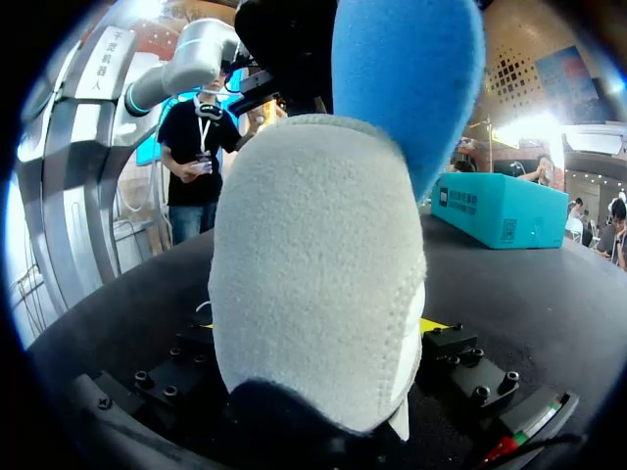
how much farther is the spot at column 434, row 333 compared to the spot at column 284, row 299 2.8 centimetres
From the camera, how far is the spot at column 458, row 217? 42.7 centimetres
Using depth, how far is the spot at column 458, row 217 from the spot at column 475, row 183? 10.7 centimetres
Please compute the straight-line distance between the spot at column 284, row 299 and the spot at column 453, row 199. 54.7 centimetres
